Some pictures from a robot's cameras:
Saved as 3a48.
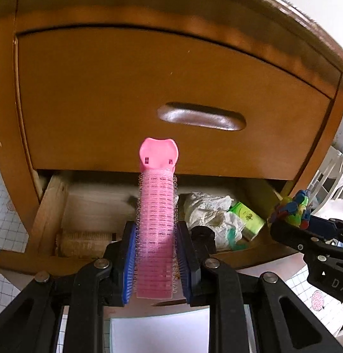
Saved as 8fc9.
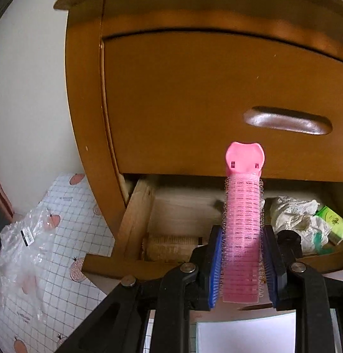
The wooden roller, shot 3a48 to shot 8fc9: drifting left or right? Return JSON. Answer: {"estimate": "right"}
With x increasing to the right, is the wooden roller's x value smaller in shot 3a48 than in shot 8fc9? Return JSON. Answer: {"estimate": "yes"}
